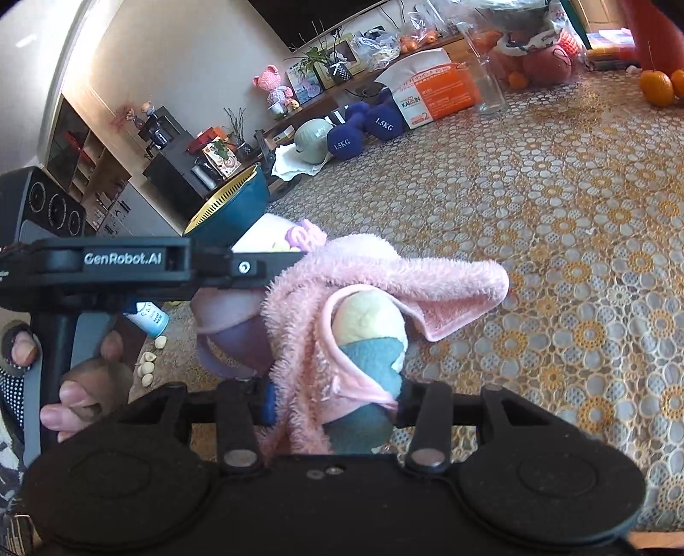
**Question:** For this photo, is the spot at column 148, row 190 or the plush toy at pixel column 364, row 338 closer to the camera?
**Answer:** The plush toy at pixel column 364, row 338 is closer to the camera.

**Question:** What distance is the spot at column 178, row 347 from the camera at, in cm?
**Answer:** That's 42.7 centimetres.

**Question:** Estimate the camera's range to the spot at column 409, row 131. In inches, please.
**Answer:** It's about 18.5 inches away.

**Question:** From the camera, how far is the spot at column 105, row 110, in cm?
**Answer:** Somewhere near 220.7 centimetres.

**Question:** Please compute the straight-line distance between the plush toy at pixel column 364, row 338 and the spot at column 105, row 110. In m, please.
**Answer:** Straight line: 3.659 metres.

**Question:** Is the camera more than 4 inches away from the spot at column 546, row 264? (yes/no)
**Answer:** yes

